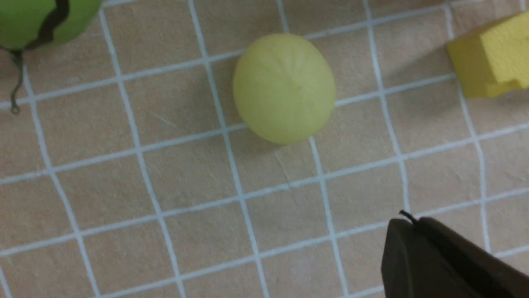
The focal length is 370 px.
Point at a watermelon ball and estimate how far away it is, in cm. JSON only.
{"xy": [283, 78], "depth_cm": 18.1}
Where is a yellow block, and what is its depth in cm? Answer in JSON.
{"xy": [489, 52], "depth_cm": 19.4}
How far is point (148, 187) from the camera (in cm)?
21.5
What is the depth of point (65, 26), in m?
0.16
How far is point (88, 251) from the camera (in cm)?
21.6
